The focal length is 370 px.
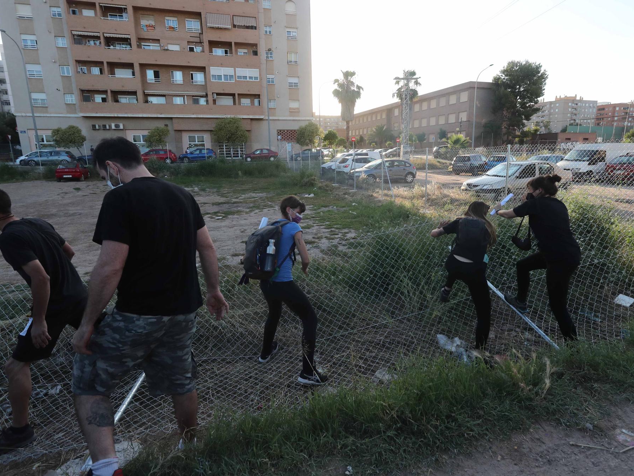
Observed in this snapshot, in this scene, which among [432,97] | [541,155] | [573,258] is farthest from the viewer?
[432,97]

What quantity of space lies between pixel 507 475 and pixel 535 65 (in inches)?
2232

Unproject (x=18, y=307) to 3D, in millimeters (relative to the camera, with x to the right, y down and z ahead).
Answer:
(-3608, 837, 4406)

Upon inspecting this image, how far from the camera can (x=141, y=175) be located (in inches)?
81.9

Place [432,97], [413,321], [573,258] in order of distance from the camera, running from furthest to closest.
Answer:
[432,97], [413,321], [573,258]

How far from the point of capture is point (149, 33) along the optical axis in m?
36.1

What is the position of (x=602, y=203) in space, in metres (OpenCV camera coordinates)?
(4.36, -0.53, 5.71)

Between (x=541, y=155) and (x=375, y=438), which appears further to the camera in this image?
(x=541, y=155)

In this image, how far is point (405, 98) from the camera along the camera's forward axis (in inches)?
2232

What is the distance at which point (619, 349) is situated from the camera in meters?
3.08

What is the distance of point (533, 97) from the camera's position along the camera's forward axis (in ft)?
155

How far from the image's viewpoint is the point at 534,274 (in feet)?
16.5

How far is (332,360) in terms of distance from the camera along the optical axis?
371 centimetres

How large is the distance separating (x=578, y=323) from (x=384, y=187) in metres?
13.0

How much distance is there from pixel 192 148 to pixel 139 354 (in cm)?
3633

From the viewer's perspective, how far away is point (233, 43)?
38.3 m

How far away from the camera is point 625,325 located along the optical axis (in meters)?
3.98

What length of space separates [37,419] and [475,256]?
12.9 feet

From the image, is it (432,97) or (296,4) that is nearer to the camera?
(296,4)

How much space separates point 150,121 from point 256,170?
2021 cm

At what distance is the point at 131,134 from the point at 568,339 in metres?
40.7

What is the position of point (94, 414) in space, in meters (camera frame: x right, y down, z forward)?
(-1.13, 0.90, 1.86)
